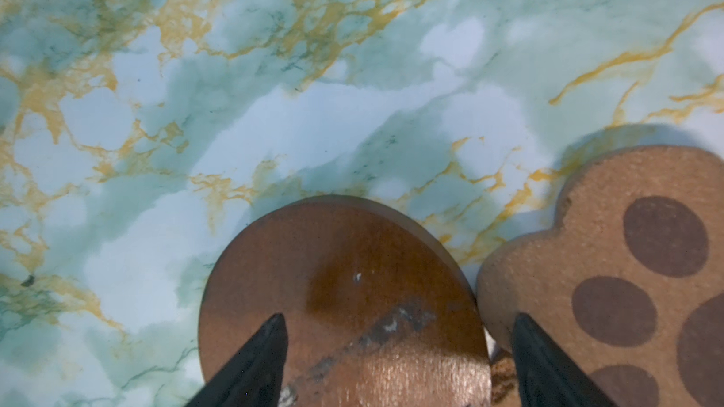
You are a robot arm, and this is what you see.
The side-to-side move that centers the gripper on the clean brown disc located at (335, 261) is 0.8 in to the left.
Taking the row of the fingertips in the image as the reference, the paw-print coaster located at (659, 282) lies above it.
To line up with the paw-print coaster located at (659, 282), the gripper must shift right.
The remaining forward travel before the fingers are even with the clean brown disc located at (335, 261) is 0.6 in.
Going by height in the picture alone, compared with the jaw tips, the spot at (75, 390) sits lower.
